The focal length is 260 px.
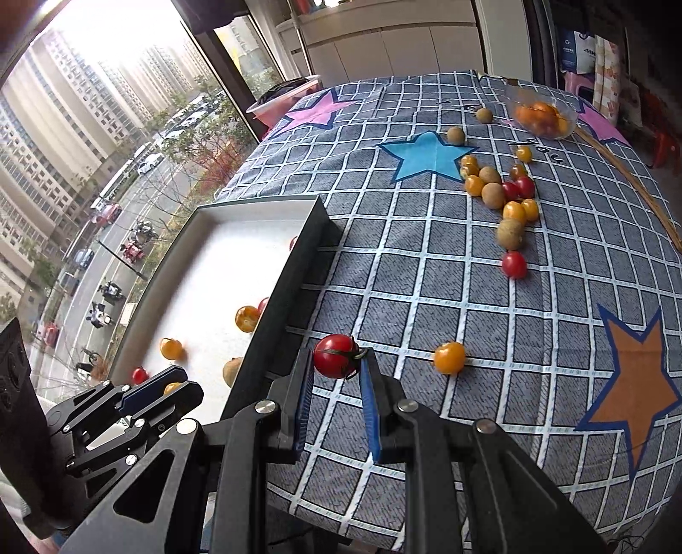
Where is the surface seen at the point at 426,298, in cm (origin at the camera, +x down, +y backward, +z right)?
(0.5, -19.4, 7.1)

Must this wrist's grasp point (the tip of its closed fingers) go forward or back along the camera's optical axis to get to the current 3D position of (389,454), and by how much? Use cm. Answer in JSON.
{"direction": "back", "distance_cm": 6.3}

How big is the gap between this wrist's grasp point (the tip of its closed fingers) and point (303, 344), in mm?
85

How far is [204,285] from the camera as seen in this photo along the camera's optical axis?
11.20 inches

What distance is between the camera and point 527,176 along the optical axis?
0.642ft

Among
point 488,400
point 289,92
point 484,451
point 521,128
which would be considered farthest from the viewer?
point 289,92

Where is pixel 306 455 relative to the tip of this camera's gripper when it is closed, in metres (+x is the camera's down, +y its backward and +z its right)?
(0.081, -0.032, -0.021)

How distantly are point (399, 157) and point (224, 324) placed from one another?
0.932ft

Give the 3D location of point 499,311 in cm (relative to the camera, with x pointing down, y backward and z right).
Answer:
(1.5, -16.8, 12.3)

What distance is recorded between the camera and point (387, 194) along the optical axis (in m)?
0.265

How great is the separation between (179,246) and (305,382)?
31.4 centimetres

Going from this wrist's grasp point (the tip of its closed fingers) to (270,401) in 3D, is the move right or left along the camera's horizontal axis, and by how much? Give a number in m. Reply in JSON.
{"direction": "left", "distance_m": 0.023}

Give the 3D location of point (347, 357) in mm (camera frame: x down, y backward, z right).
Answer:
(30, -116, 6)

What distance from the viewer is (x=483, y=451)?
0.055m

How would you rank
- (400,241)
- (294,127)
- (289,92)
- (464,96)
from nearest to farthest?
(400,241), (464,96), (294,127), (289,92)

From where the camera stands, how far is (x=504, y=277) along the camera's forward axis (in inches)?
7.03

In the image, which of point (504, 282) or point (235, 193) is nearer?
point (504, 282)

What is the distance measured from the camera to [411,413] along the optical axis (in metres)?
0.075

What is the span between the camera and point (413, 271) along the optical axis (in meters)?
0.210

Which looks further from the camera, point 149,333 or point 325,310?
point 149,333

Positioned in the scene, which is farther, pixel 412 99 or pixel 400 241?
pixel 412 99

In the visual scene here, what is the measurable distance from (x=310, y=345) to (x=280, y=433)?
13.5 centimetres

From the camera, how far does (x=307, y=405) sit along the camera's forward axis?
90 mm

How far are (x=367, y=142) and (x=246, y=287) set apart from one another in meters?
0.265

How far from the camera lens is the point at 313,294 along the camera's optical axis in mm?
231

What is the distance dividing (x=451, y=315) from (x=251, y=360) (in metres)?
0.153

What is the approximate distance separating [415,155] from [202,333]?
1.061 ft
